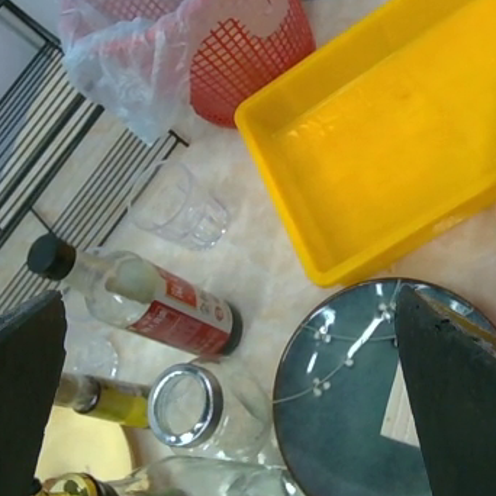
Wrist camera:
How far in front of the end effector tip, along its axis, is the blue plate at x=360, y=476? [inches]
roughly 2.4 inches
State whether the blue plate at x=360, y=476 appears left or right of the gripper.
right
